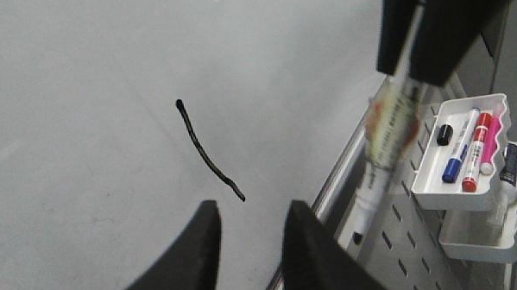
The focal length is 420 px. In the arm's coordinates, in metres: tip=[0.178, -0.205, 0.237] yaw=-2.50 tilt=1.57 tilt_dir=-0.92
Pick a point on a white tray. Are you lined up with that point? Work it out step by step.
White tray: at (435, 195)
Where the gripper would land if lowered vertically: (278, 268)
Offset right in the picture ≈ 0.081 m
Offset up in the picture ≈ 0.333 m
Picture right, in the arm's axes = (cos(yaw), sin(yaw)) = (cos(-2.50), sin(-2.50)) = (-0.801, -0.598)
Picture up, in the arm's axes = (-sin(yaw), cos(yaw)) = (0.598, -0.801)
Move = offset right * picture right + offset up * picture up = 0.081 * (-0.801, -0.598) + 0.333 * (0.598, -0.801) = (0.134, -0.315) m
New position = tip + move = (0.178, -0.205) + (0.134, -0.315) = (0.312, -0.520) m
Distance to move = sqrt(0.134^2 + (-0.315)^2) = 0.342 m
Lined up (within 0.02 m)? 0.342 >= 0.02, so no
